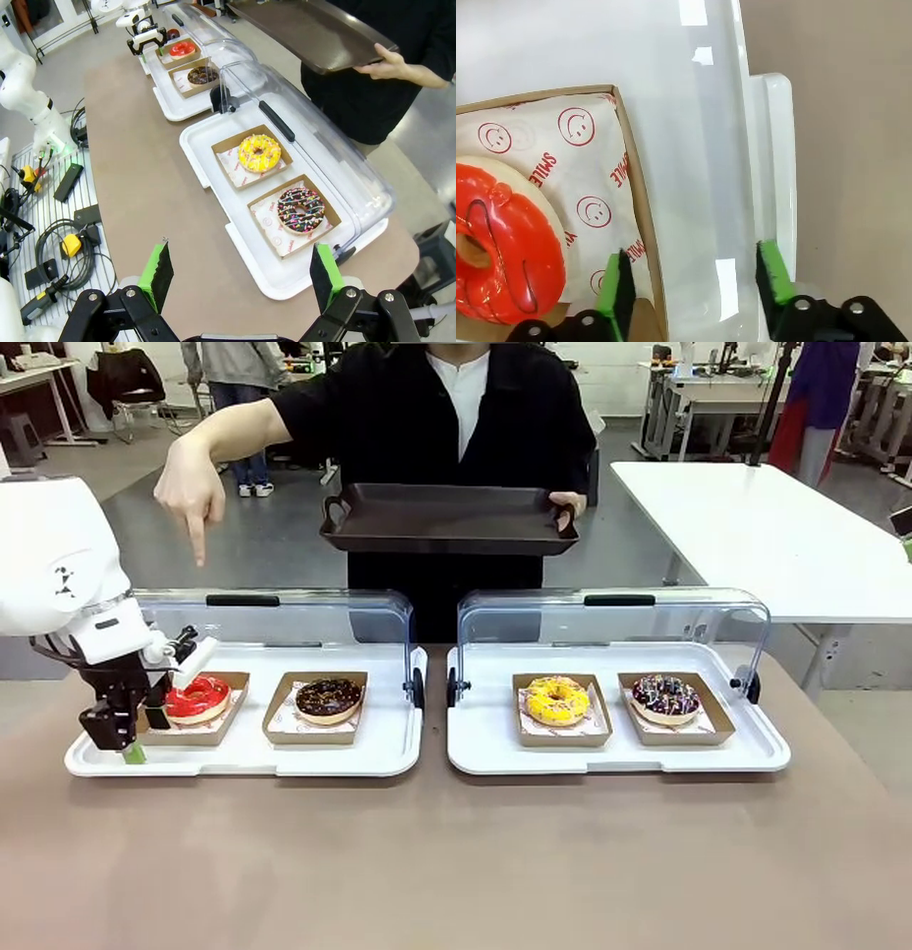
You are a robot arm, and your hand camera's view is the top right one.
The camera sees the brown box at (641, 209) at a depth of 16 centimeters.
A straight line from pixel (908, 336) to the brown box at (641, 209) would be 24 centimeters long.
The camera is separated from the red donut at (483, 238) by 14 centimeters.
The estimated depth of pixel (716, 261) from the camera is 18 centimeters.
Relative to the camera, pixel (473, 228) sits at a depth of 14 centimeters.
